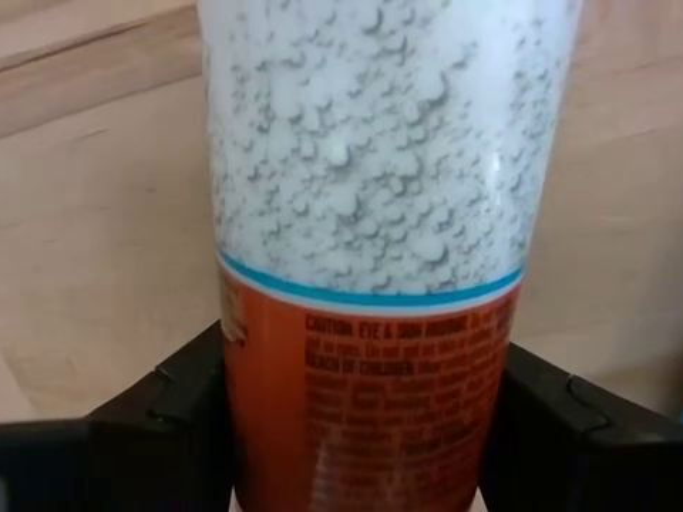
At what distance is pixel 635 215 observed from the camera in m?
0.083

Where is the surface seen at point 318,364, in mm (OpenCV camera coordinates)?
(-3, 14, 60)

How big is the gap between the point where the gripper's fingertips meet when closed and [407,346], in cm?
5.1

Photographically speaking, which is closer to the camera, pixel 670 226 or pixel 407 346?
pixel 407 346

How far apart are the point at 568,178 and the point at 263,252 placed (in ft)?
0.185

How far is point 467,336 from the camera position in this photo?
61 mm

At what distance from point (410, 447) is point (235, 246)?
37 millimetres

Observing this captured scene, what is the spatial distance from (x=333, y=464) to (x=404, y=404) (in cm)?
1.4

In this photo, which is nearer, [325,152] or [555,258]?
[325,152]

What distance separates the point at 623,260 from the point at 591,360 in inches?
0.87

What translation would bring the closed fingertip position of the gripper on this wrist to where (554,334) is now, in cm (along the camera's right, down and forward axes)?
(3.7, -0.4, -1.7)

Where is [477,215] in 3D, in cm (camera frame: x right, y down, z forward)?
(1.6, -0.5, 5.6)

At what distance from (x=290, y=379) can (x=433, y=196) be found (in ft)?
0.100

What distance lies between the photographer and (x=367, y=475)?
2.58 inches

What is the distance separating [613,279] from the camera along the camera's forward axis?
8.8 centimetres

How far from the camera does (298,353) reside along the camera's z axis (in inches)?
2.38

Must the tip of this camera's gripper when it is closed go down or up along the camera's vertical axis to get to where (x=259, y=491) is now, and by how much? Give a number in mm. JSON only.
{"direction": "down", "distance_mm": 18}

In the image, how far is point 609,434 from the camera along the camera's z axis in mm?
59

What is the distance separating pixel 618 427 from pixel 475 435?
1.9 centimetres

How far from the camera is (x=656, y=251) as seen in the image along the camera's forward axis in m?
0.086

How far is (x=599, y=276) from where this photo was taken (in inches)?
3.45

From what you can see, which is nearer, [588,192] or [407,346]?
[407,346]

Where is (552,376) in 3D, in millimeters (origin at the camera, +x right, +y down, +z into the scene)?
(34, 20, 76)

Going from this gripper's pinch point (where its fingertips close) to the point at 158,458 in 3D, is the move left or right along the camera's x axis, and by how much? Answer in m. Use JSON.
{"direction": "left", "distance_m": 0.026}

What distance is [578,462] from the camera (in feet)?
0.204
